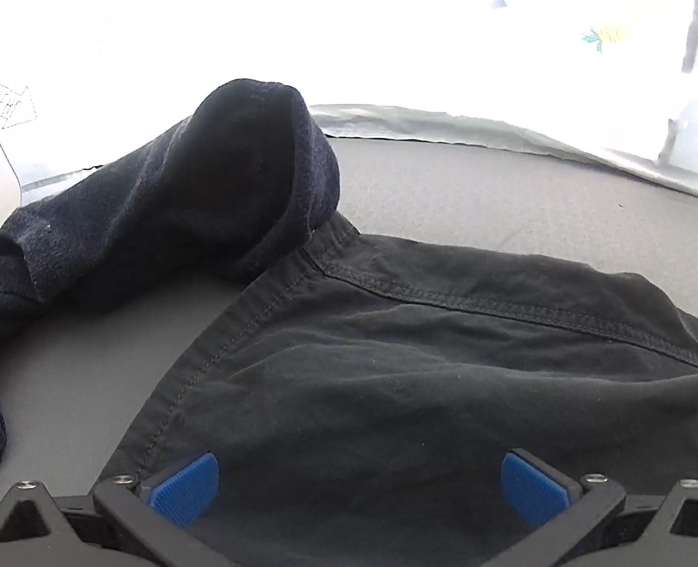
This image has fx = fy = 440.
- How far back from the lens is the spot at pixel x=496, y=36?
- Roughly 358 mm
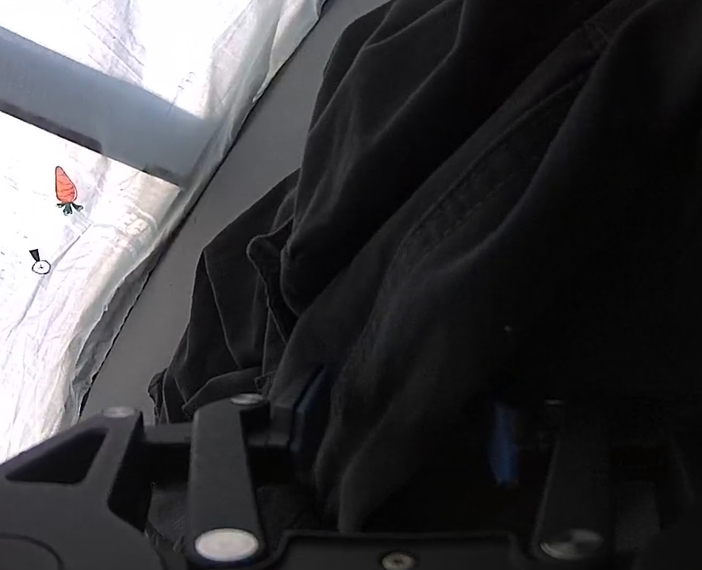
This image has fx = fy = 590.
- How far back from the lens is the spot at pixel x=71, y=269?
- Roughly 727 mm
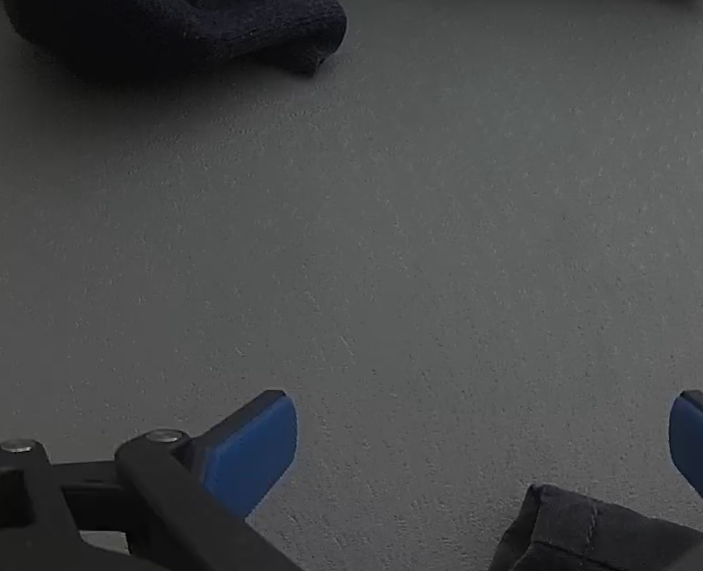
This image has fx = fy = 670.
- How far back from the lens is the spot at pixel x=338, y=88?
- Roughly 271 mm
